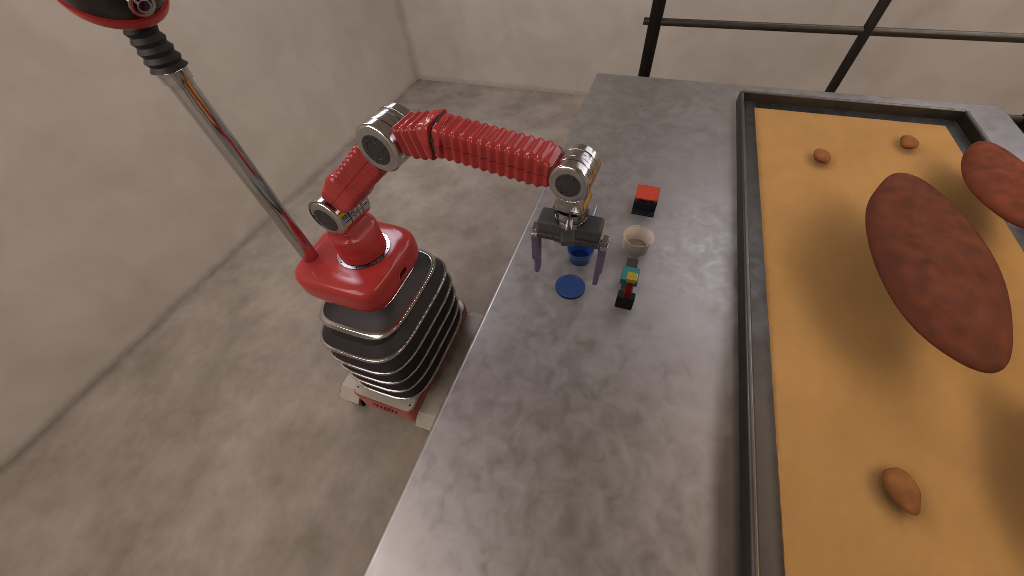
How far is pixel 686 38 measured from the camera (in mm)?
2866

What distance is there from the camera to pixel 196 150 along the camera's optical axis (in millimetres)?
2130

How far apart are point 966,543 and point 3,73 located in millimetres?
3272

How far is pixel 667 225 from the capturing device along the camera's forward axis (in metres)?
1.302

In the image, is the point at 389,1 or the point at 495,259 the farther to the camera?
the point at 389,1

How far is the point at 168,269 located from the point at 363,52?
2.278 m

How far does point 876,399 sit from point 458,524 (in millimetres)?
1028

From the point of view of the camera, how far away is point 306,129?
278.4cm

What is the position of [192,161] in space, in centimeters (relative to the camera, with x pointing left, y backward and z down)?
(185.7, -212.4, -73.5)

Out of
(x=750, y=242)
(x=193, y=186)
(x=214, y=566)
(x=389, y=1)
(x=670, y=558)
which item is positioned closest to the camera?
(x=670, y=558)

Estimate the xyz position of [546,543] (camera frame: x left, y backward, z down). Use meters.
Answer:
(-0.072, -0.765, 0.535)

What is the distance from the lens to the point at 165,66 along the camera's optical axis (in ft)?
2.383

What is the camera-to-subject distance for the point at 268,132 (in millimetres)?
2510

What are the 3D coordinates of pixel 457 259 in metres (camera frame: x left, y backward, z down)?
(0.343, -2.298, -0.179)

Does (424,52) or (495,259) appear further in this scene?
(424,52)

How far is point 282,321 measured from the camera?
6.871 ft

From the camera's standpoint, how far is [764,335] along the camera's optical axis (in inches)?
39.64

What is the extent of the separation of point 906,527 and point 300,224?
3100 millimetres

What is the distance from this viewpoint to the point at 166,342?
2.058 metres

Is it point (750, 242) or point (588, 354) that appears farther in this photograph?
point (750, 242)

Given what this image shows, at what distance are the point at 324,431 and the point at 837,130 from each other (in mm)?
2623

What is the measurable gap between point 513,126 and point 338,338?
8.478ft

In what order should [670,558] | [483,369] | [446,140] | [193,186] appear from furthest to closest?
[193,186] → [483,369] → [670,558] → [446,140]
